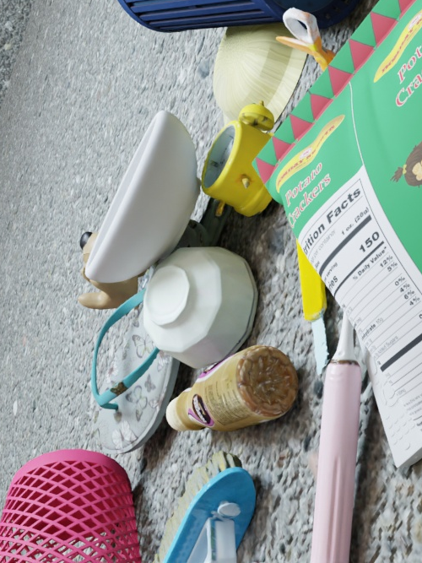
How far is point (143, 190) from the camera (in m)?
0.718
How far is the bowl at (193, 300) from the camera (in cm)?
71.5
